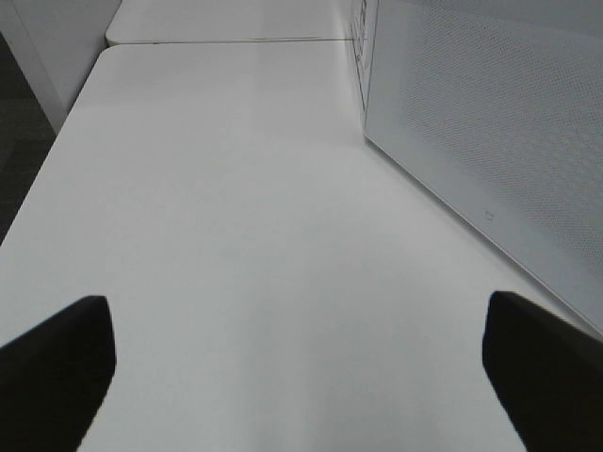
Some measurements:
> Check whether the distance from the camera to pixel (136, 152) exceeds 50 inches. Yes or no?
No
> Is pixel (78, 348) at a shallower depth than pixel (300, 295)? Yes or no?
Yes
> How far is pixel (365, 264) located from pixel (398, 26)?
About 8.2 inches
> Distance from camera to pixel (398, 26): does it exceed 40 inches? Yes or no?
No
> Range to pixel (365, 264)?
About 16.2 inches
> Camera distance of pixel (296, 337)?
About 14.4 inches
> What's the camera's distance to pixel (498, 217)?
About 15.5 inches
